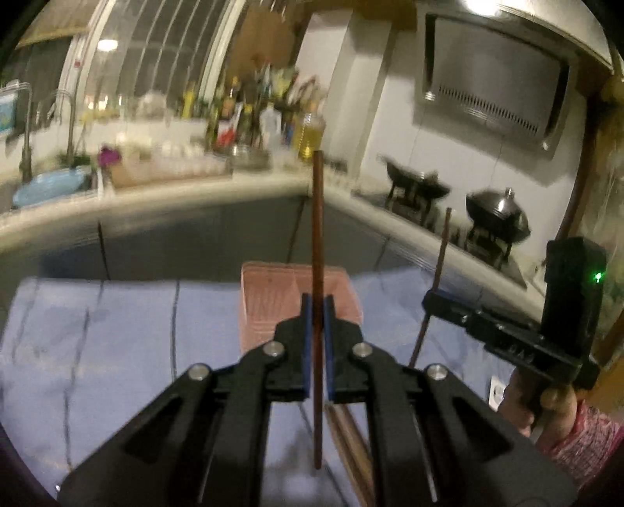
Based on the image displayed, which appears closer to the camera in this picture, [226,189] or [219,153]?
[226,189]

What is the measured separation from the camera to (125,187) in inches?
17.67

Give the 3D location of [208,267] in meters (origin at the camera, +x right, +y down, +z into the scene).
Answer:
(-0.346, 0.065, 0.721)

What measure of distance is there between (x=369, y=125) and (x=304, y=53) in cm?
60.9

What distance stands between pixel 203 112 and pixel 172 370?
1.120 m

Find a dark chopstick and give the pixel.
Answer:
(317, 218)

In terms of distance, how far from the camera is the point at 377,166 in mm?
1292

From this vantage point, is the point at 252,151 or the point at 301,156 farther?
the point at 301,156

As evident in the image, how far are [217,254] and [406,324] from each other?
589 millimetres

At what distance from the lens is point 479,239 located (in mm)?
828

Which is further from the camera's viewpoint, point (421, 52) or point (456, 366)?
point (421, 52)

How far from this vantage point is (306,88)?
3.598 ft

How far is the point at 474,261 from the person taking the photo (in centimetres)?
65.8

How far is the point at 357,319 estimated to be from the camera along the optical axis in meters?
0.331

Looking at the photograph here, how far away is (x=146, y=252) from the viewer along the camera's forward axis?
0.514 m

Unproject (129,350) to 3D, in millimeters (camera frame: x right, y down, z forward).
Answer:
(-268, 149, 245)

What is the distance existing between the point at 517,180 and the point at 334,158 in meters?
0.989

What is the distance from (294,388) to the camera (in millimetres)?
63
